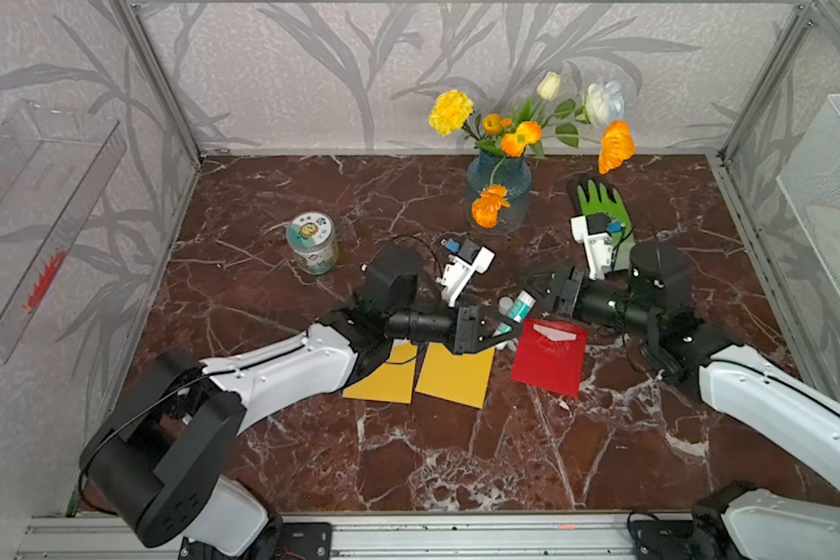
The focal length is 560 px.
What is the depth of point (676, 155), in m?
1.228
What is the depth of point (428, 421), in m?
0.870
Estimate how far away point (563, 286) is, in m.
0.708
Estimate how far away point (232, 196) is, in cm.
115.9
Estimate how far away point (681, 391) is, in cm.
62.7
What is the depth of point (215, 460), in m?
0.455
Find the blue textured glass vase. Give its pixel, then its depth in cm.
(512, 173), 101.4 cm
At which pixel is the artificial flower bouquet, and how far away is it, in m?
(601, 116), 0.832 m
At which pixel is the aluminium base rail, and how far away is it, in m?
(39, 553), 0.762 m
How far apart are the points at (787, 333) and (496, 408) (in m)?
0.541
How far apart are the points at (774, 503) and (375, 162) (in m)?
0.895
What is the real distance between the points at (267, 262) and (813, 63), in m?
1.063
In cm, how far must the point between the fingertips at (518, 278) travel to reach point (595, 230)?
12.7
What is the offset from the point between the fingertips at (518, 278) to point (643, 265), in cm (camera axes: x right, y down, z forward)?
12.0, -3.6, -15.4
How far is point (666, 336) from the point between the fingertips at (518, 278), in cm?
21.2
